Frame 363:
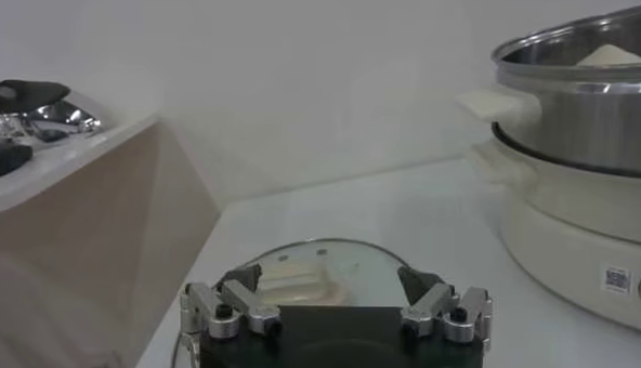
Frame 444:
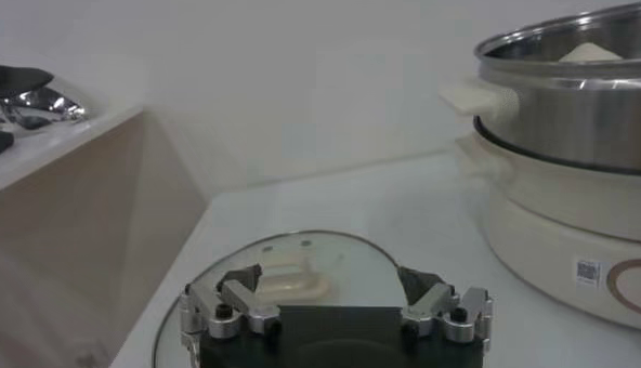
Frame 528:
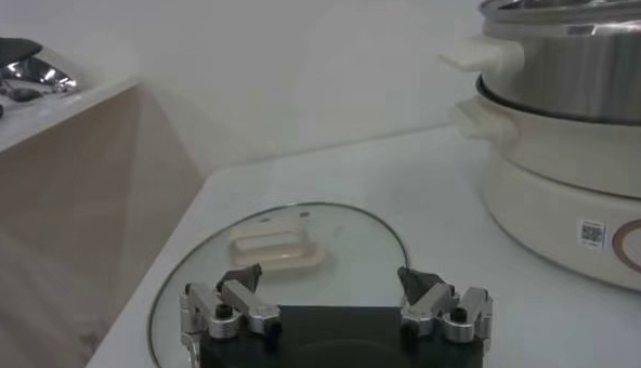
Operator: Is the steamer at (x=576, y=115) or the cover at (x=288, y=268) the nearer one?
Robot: the steamer
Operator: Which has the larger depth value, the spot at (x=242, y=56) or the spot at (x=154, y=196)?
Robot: the spot at (x=154, y=196)
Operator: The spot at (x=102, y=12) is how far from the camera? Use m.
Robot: approximately 0.573 m
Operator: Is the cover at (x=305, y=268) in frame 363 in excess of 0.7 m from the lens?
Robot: no
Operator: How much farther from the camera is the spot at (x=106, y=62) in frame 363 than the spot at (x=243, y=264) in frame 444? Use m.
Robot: 0.151 m
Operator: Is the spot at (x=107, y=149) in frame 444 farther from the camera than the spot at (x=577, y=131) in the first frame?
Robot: yes
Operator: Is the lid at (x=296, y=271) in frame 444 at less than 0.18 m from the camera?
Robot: no
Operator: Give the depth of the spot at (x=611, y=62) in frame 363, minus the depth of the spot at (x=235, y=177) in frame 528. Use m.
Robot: -0.302 m
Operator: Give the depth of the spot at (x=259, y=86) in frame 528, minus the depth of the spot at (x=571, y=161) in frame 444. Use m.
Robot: 0.371 m
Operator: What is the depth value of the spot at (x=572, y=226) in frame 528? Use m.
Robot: approximately 0.285 m
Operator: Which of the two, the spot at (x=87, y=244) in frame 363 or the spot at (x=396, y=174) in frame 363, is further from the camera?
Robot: the spot at (x=87, y=244) in frame 363
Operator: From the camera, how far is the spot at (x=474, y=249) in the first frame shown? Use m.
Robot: approximately 0.427 m
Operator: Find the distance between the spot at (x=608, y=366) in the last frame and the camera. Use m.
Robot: approximately 0.241 m
